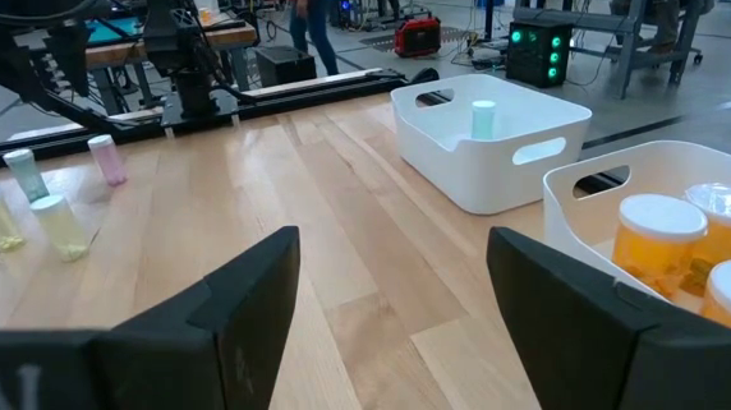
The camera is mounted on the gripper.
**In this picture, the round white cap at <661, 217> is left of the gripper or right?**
Right.

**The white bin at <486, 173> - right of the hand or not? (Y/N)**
Y.

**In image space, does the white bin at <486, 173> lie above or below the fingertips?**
Above.

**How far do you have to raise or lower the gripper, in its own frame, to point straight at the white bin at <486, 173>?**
6.7 cm down.

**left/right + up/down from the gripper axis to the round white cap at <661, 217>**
18.2 cm to the right, then 5.7 cm down.

